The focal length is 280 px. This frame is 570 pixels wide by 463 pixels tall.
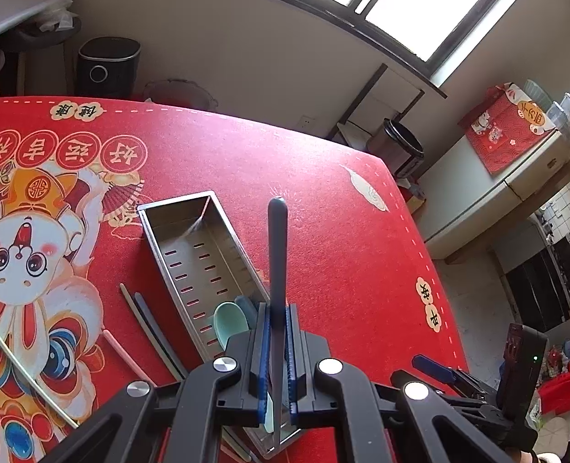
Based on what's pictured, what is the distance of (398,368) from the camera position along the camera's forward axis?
14.32 inches

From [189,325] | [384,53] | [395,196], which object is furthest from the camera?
[384,53]

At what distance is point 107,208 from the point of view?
0.958ft

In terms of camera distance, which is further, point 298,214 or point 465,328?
point 465,328

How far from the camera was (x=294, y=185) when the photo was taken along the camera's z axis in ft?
1.553

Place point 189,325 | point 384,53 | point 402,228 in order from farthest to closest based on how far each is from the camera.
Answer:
point 384,53
point 402,228
point 189,325

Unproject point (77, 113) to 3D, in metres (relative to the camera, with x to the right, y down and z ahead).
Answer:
(-0.336, -0.198, 0.338)

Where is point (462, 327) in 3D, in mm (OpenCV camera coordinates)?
(1386, 729, 1780)

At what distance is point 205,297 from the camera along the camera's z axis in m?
0.297

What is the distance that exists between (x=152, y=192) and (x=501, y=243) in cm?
374.0

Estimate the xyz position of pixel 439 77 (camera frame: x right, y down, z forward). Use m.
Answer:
(0.942, -0.935, 1.330)

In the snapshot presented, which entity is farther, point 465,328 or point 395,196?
point 465,328

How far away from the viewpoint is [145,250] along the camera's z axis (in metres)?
0.291

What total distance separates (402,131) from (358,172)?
0.905m

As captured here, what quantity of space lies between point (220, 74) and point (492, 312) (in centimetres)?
299.4

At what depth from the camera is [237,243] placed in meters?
0.307

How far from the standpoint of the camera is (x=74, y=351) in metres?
0.195

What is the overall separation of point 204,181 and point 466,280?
8.430ft

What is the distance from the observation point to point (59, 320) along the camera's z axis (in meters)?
0.202

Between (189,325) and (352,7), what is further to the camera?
(352,7)

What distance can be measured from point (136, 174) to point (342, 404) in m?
0.370

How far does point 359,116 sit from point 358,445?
5.332ft

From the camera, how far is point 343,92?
4.250 feet
